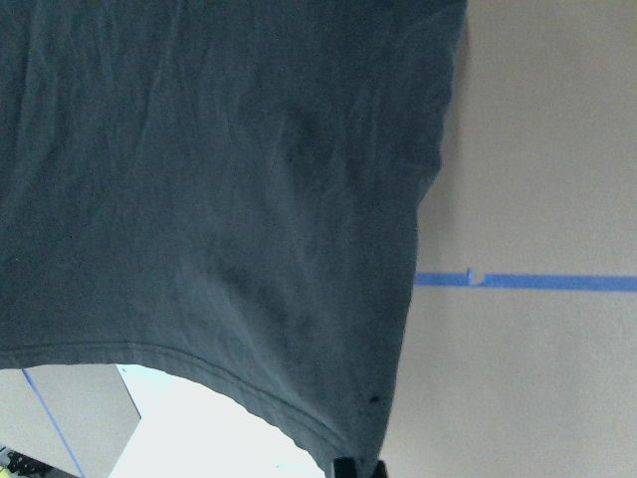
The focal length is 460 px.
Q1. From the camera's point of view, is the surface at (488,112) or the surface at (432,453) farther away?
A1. surface at (432,453)

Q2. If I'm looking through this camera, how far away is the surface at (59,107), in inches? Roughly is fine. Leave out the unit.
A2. 14

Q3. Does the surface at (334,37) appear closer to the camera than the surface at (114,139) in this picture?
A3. Yes

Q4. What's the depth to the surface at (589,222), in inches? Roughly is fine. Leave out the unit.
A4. 10

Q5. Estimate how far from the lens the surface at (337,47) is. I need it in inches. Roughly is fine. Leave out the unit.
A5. 10

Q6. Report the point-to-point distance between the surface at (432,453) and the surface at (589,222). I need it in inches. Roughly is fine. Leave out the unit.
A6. 10

